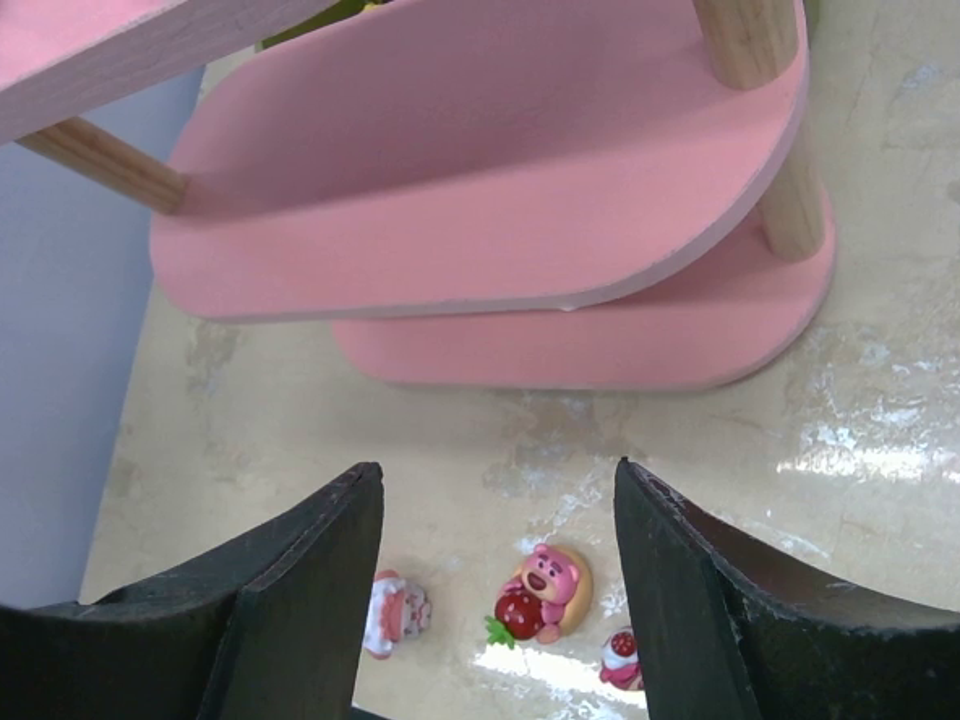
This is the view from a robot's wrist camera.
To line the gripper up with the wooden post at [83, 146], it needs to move 23.7 centimetres left.
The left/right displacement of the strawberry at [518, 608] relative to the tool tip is 1.2 centimetres right.
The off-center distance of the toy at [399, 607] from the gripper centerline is 6.9 centimetres left.
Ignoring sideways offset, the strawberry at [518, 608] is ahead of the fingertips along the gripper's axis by 6.7 centimetres.
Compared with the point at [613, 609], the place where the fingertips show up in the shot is higher.
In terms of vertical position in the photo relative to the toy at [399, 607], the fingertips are further up.
